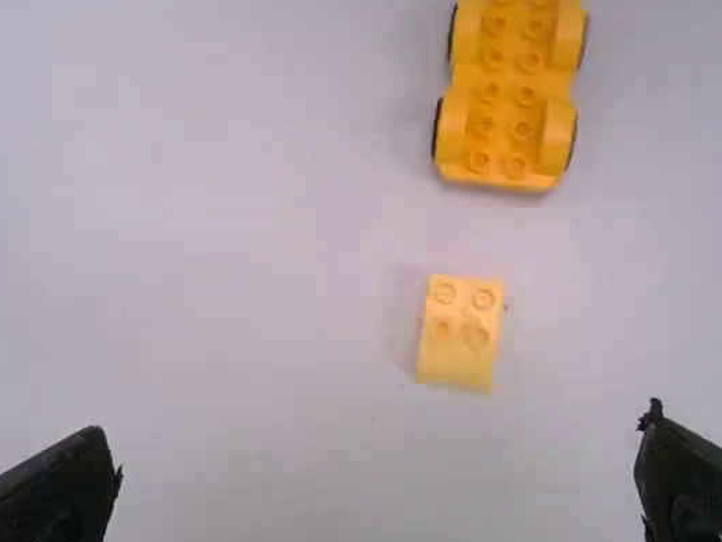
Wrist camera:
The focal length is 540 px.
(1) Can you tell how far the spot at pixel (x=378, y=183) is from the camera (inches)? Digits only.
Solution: 10.1
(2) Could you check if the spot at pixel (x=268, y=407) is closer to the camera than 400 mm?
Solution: yes
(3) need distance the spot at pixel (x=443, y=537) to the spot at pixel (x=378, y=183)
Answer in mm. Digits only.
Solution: 161
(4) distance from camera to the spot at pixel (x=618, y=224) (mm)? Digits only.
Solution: 239
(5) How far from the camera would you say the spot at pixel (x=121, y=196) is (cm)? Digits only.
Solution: 27.8
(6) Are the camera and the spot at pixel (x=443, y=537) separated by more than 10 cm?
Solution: yes
